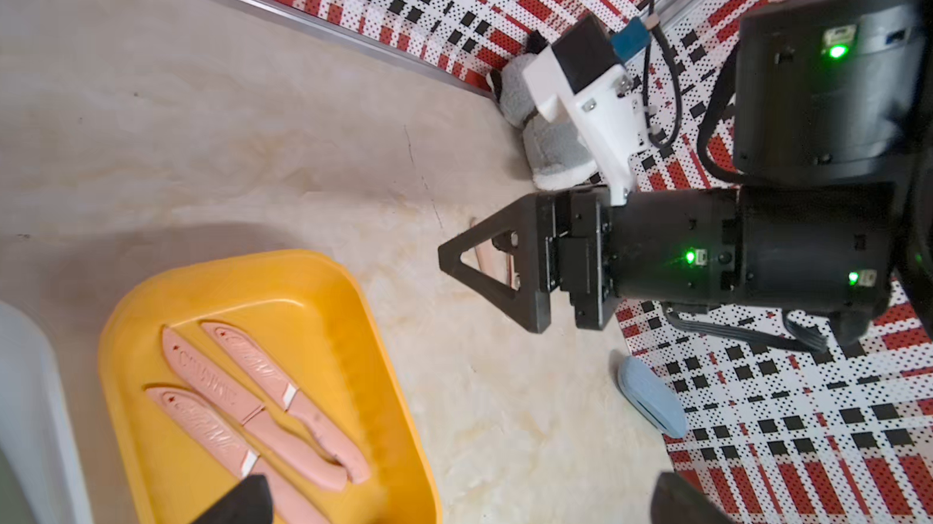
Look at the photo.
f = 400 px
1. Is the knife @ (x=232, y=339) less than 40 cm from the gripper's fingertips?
yes
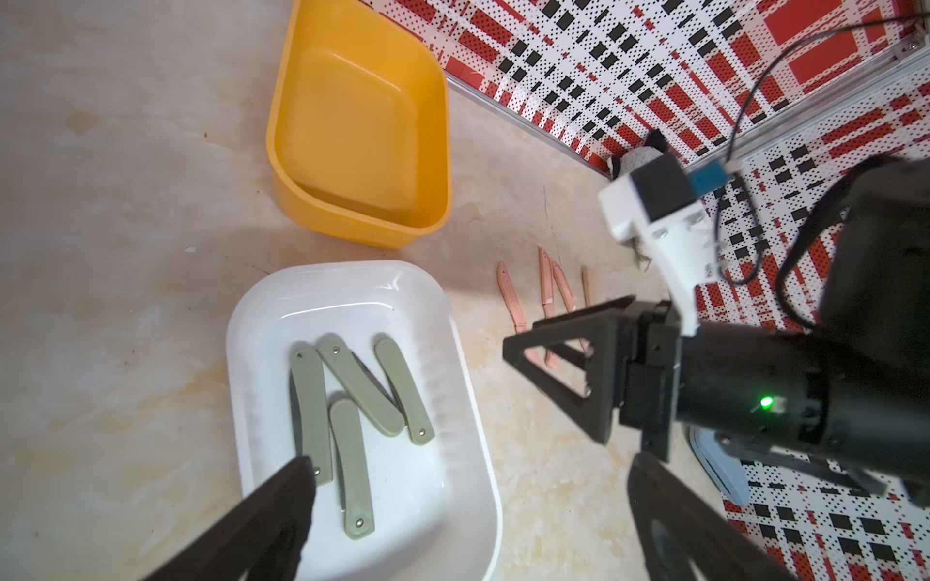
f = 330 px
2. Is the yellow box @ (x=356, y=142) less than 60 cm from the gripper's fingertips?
yes
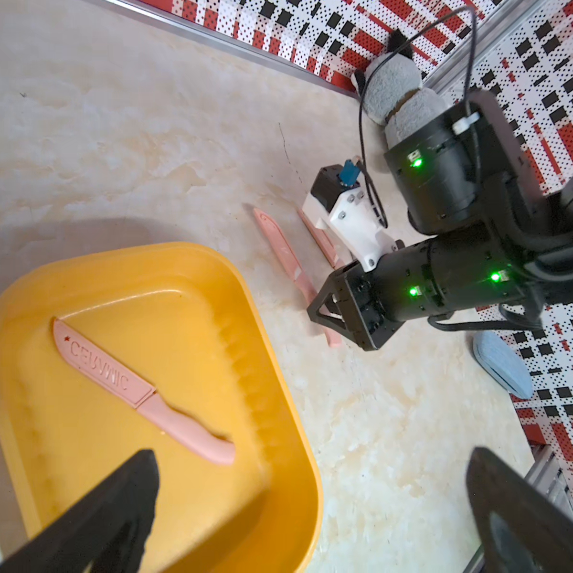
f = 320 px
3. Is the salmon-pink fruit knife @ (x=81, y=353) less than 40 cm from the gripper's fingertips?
yes
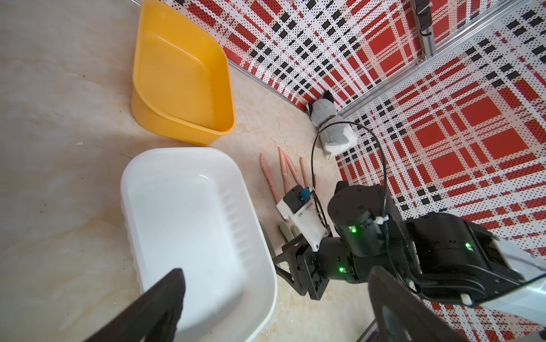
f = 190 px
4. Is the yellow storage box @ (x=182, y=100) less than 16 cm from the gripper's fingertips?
no
